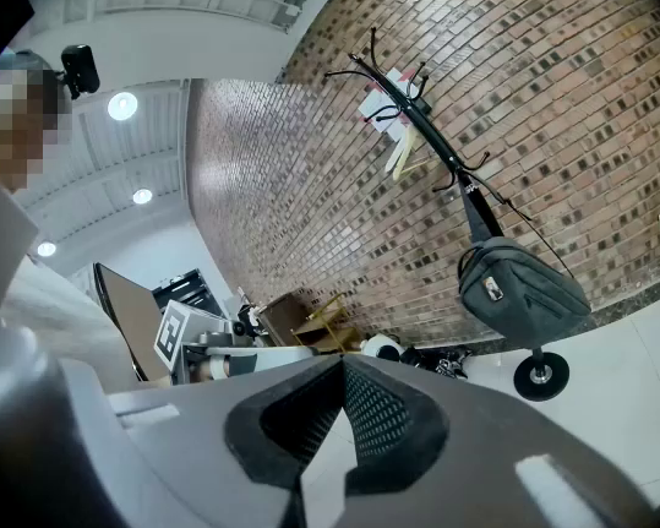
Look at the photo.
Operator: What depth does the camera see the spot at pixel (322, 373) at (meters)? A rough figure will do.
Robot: Around 0.09m
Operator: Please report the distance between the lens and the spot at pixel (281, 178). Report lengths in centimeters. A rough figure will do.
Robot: Around 159cm
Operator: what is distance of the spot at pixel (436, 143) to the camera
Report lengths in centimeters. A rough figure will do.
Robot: Around 52cm
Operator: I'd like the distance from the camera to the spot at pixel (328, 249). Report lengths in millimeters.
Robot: Around 1534mm
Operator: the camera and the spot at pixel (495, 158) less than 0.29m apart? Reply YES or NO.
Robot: NO
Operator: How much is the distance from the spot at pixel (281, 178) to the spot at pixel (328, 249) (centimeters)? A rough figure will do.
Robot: Around 79cm
